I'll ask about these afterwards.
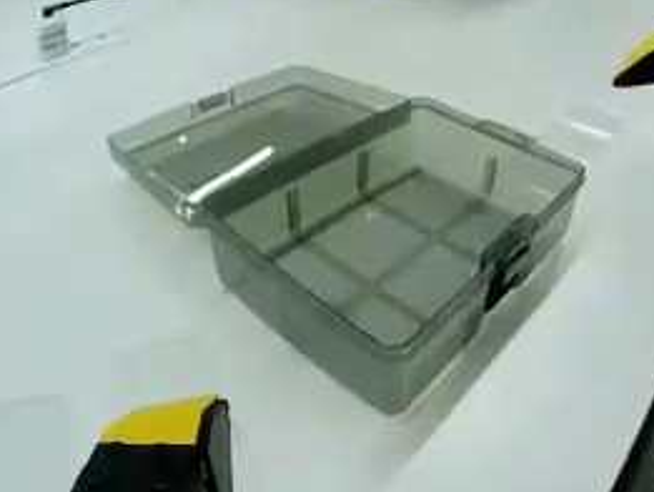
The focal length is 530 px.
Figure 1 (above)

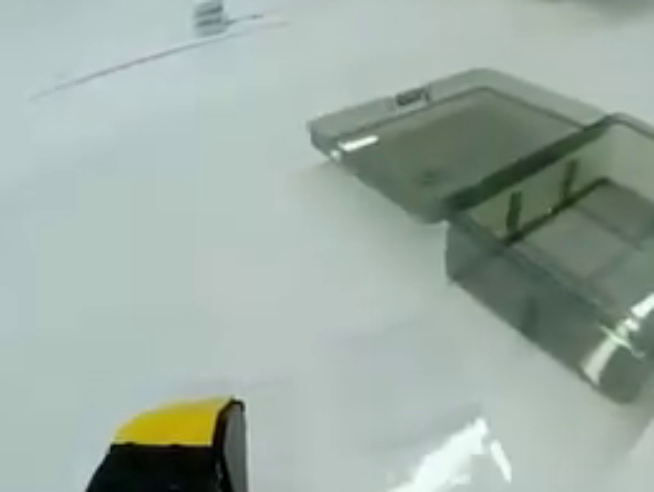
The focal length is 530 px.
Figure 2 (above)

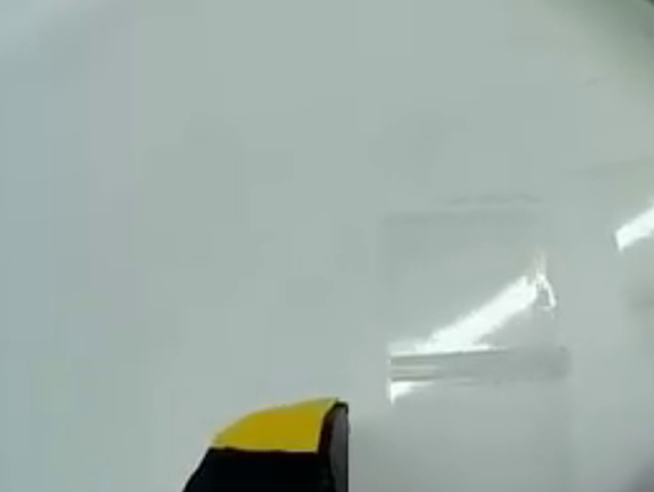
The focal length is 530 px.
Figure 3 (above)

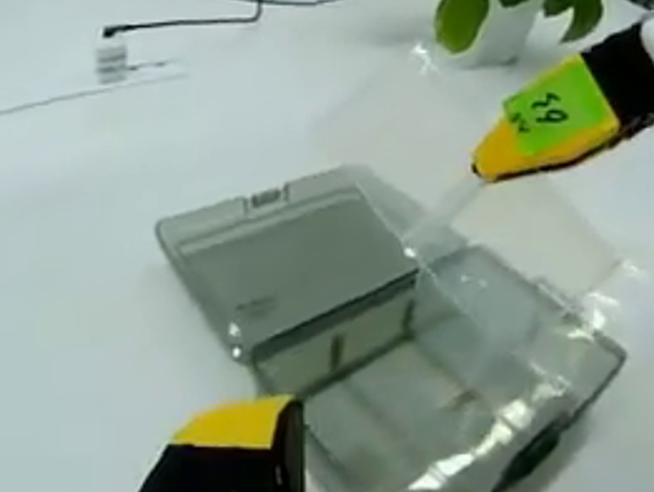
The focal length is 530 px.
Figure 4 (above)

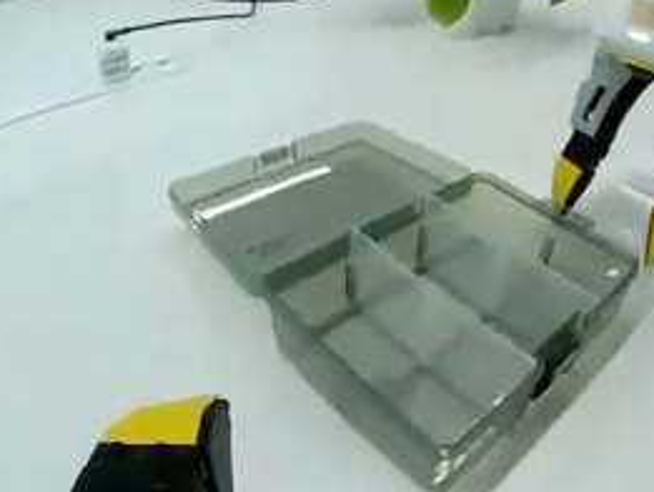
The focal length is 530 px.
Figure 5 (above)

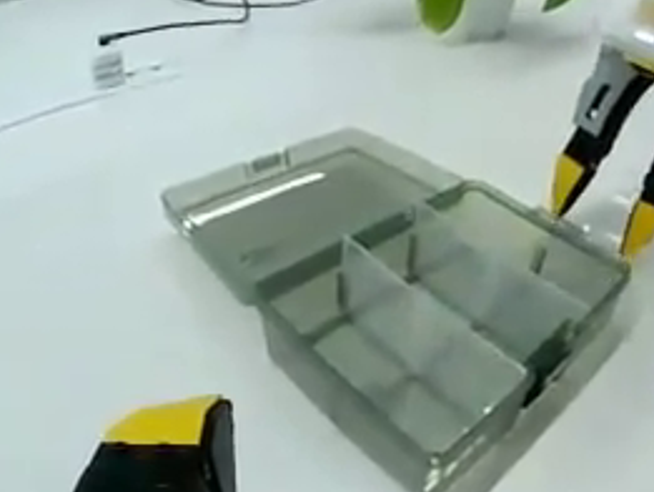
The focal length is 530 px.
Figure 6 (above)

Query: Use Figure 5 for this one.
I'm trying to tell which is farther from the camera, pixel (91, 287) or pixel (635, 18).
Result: My answer is pixel (91, 287).
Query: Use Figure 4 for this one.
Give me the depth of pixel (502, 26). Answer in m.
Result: Approximately 0.654 meters.
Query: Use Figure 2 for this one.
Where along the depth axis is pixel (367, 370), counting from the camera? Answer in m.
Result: Roughly 0.228 meters.
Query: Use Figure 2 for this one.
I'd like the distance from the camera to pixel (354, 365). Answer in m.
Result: About 0.230 meters.
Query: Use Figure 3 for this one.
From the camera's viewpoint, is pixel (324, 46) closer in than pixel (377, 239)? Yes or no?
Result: no
